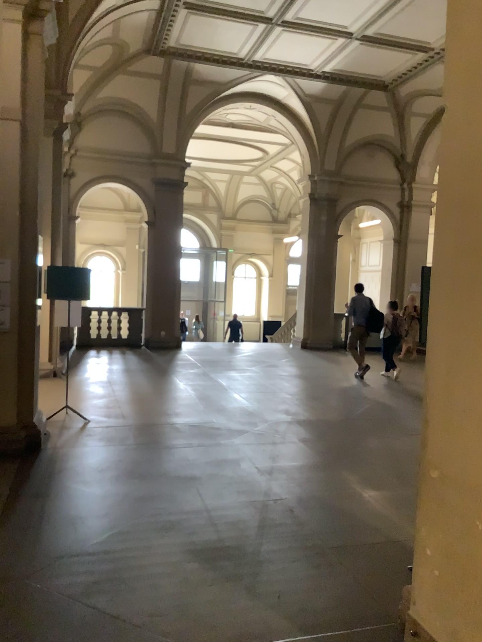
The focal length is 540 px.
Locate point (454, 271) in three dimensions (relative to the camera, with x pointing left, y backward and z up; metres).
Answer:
(-0.88, -2.21, 0.18)

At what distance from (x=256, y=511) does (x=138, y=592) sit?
1257mm

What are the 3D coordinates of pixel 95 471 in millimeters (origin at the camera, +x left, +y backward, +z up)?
(1236, -4594, -1347)

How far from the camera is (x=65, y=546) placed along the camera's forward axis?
10.8ft

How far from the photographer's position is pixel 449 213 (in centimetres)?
227

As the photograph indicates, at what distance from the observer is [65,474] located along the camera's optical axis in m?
4.48

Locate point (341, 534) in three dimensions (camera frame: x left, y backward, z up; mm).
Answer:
(-685, -3633, -1490)

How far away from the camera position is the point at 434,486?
89.2 inches

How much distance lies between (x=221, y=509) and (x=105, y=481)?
1.05m

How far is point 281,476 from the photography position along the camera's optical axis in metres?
4.65

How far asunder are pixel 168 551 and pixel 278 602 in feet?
2.61

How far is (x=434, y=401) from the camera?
2.31 m

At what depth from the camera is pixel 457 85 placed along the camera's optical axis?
2.21 meters

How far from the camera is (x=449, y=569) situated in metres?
2.16

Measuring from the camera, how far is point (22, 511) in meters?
3.74

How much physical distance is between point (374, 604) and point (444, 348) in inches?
59.4
